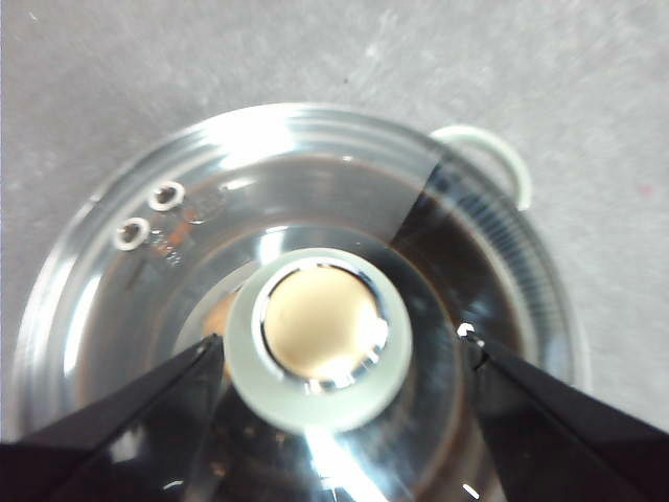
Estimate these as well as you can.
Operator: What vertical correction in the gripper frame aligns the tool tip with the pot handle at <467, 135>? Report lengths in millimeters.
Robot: Go 39 mm up.
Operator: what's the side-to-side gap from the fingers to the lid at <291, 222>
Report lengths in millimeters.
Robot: My estimate is 30 mm left.
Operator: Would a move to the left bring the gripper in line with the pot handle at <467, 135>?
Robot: Nope
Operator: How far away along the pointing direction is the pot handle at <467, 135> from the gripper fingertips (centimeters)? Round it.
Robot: Roughly 16 cm.
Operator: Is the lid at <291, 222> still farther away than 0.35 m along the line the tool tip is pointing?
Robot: Nope
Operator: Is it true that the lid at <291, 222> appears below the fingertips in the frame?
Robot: Nope.
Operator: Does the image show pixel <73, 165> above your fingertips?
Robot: Yep.
